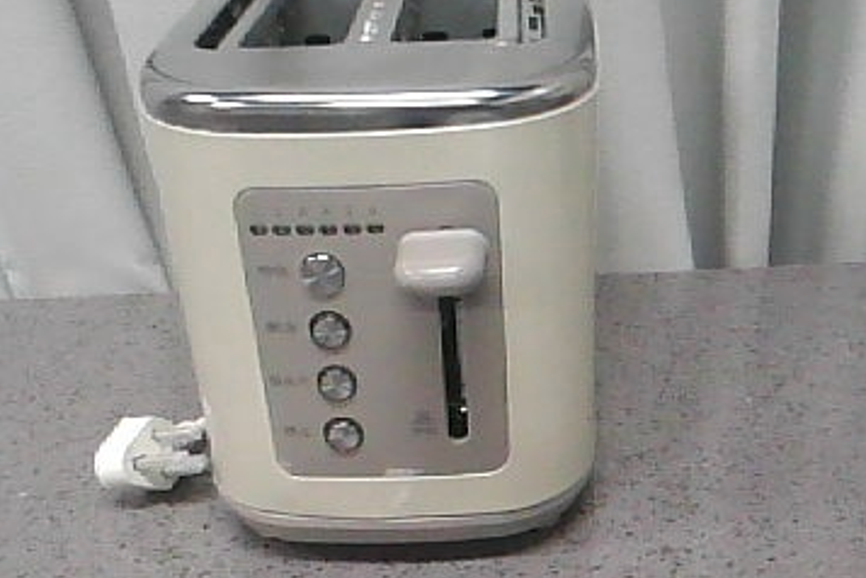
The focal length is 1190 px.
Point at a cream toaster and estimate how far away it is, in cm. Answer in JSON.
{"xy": [369, 115], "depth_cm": 35.6}
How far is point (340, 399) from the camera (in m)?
0.410
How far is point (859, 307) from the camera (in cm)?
61.6
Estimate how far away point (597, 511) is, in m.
0.479
